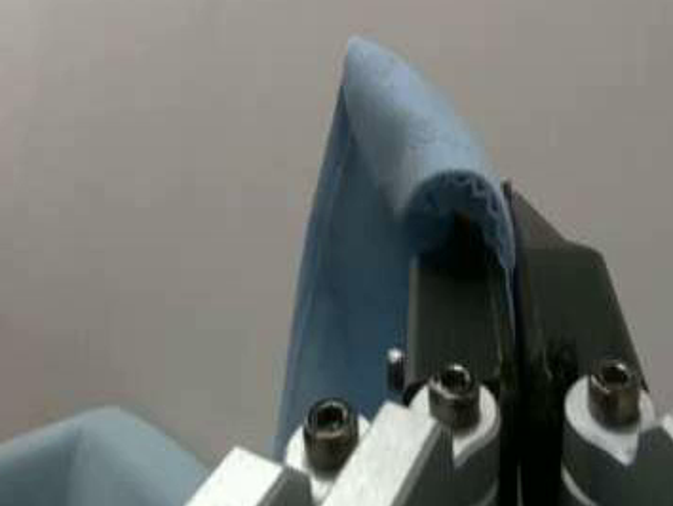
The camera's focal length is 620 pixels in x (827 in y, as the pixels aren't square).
Q1. whether pixel column 645, row 99 is farther from the viewer than pixel column 540, row 116
A1. no

Q2. I'd like the distance from the camera to pixel column 653, row 19. Use centimeters.
A2. 64.0

Q3. For this image, determine the depth of pixel column 653, row 187. Use centimeters.
A3. 61.6

Q4. Report the point-to-point distance between pixel column 540, row 116 and pixel column 616, row 204. Use centimeters.
A4. 13.5

Q5. What is the true 3D distance from pixel column 620, row 78 to pixel column 645, row 99 (centimeters)?
A5. 3.8

Q6. How far does the camera sit from pixel column 620, row 78 (centimeters)?
A6. 65.9

